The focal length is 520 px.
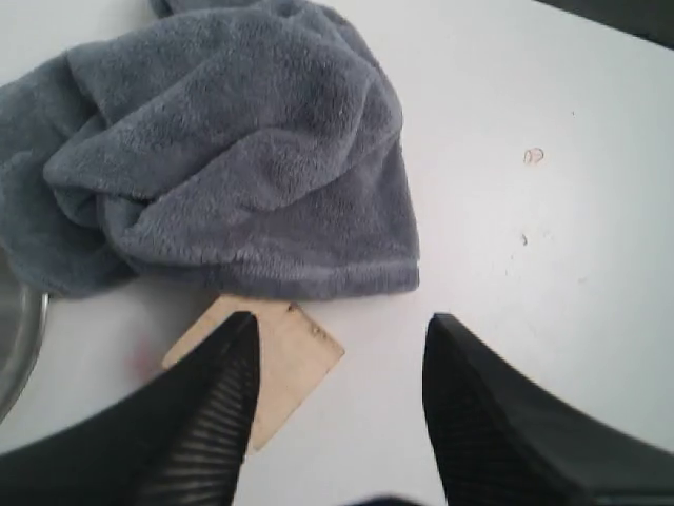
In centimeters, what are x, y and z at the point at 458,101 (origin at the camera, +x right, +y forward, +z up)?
(10.0, 42.7, 10.7)

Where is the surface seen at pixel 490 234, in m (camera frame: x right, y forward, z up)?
(0.121, 0.412, -0.002)

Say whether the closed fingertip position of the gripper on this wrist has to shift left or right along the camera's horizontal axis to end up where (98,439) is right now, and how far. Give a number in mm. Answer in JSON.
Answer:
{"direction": "left", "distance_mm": 31}

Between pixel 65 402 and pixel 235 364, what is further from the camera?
pixel 65 402

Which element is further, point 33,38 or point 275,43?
point 33,38

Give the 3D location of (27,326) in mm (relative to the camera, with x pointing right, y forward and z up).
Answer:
(-224, 381, -69)

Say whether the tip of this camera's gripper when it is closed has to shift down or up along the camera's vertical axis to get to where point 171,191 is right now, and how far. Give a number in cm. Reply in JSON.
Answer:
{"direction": "up", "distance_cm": 5.7}

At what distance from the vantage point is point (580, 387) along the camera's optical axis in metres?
0.398

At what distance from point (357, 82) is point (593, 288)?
252 millimetres

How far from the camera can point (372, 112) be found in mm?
327

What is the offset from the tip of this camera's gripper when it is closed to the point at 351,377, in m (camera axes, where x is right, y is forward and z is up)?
(0.009, 0.271, -0.076)

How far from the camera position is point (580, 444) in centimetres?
6.5

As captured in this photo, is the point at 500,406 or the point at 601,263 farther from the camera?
the point at 601,263

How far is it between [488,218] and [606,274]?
10.1cm

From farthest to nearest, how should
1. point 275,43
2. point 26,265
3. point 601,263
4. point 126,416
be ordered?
point 601,263
point 26,265
point 275,43
point 126,416

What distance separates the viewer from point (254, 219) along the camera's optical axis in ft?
1.069

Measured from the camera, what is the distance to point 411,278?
0.377 m

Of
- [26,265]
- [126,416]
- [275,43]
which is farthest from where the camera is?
[26,265]

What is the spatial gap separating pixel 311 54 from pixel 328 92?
23 mm

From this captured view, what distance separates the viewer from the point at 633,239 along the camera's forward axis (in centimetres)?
41.7

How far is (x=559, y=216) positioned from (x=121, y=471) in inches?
16.33

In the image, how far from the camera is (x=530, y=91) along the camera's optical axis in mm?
432

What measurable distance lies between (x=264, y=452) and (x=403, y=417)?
0.344 ft

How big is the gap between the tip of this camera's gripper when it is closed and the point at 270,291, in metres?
0.195

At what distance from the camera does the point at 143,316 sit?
0.391m

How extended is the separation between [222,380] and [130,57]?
0.948 feet

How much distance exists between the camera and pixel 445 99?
1.402 ft
